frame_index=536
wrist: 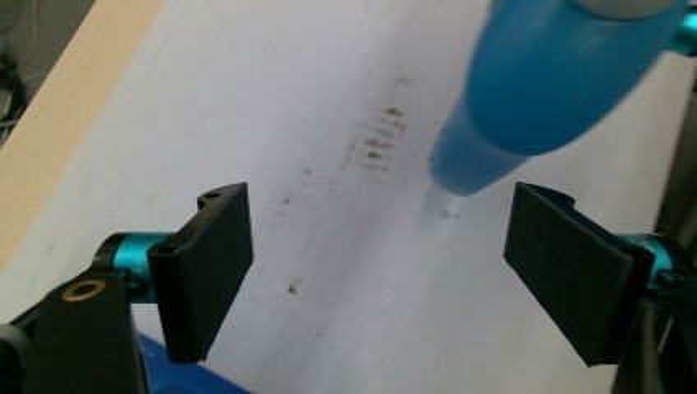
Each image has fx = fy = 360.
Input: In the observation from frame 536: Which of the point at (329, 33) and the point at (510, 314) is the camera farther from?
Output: The point at (329, 33) is further.
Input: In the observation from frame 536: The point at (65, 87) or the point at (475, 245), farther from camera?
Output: The point at (65, 87), by depth.
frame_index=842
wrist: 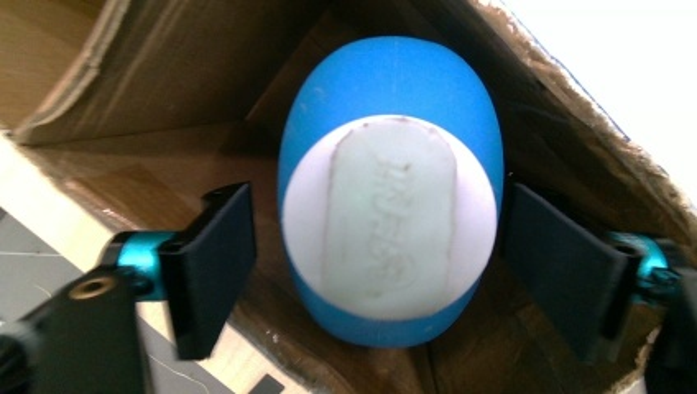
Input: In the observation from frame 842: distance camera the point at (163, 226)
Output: The point at (163, 226) sits about 10.0 centimeters away.
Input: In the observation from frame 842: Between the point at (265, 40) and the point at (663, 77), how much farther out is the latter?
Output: Close to 4.4 centimeters.
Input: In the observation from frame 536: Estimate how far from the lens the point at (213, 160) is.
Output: Roughly 32.8 centimeters.
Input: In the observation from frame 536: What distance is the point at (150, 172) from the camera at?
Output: Estimated at 32.9 centimeters.
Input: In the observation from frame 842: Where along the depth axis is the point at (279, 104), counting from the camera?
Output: About 24.0 centimeters.
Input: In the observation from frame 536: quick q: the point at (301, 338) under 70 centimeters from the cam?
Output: Yes
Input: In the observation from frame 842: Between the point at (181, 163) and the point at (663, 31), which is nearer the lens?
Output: The point at (181, 163) is closer to the camera.
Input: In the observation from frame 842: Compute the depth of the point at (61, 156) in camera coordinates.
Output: I'd say 9.0 centimeters.
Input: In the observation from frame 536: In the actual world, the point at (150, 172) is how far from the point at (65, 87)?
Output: About 15.7 centimeters, straight-line.
